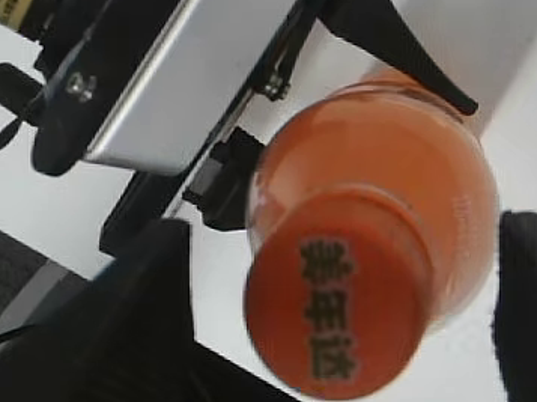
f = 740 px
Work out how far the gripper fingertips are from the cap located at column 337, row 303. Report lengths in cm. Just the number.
1
